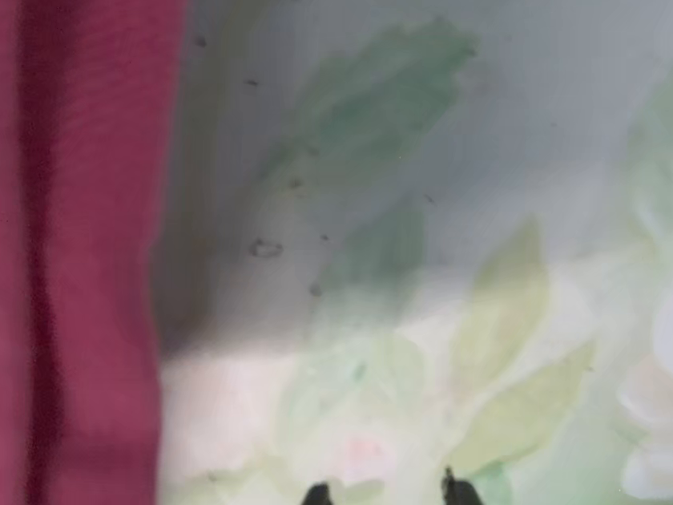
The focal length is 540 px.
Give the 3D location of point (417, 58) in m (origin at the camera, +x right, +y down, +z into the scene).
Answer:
(0.014, -0.032, 0.092)

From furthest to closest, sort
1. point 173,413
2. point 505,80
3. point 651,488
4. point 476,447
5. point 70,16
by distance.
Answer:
point 651,488, point 476,447, point 173,413, point 505,80, point 70,16

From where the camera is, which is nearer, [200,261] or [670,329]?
[200,261]

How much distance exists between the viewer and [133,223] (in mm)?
92

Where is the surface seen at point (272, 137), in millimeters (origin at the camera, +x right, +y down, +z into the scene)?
(-11, -19, 95)

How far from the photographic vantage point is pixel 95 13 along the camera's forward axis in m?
0.074

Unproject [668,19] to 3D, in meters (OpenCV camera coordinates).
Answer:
(0.064, -0.042, 0.096)

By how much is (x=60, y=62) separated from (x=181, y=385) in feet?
0.219

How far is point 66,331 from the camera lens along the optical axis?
0.097m

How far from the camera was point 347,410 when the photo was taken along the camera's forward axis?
13.2cm

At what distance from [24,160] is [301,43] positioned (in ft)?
0.146

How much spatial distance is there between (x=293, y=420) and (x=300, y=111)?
0.070 metres

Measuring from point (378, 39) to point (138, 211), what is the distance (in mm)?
48

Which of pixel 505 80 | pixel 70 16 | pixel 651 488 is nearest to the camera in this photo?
pixel 70 16

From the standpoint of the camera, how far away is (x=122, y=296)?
9.7 cm

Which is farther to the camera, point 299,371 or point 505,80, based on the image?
point 299,371

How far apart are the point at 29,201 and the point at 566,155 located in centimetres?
9.7

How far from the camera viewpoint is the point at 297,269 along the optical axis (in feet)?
0.360

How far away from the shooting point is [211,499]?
5.44 inches

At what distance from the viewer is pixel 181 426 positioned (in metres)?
0.125

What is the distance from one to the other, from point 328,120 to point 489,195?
0.124 feet

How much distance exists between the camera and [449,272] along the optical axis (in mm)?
117
